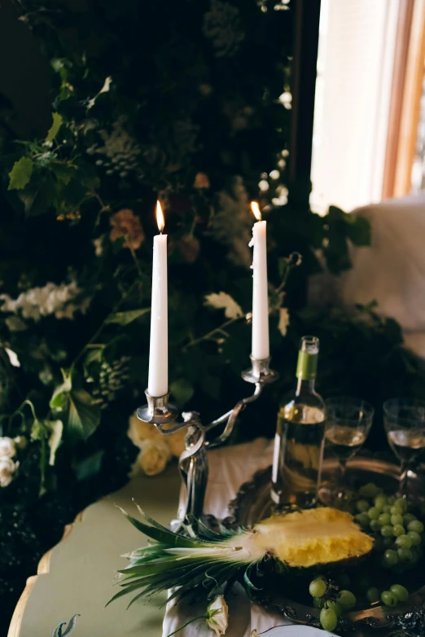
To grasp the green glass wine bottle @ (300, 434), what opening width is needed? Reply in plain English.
Something like 7.7 centimetres.
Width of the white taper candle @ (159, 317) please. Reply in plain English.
Best guess: 2.1 centimetres.
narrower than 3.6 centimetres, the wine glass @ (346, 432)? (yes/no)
no
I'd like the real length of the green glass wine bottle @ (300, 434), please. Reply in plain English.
Maybe 27.2 centimetres.
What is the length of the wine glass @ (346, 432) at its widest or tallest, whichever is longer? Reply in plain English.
Maybe 17.3 centimetres.
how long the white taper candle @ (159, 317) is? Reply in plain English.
I'd guess 25.1 centimetres.
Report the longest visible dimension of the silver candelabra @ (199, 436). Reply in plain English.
About 28.1 centimetres.
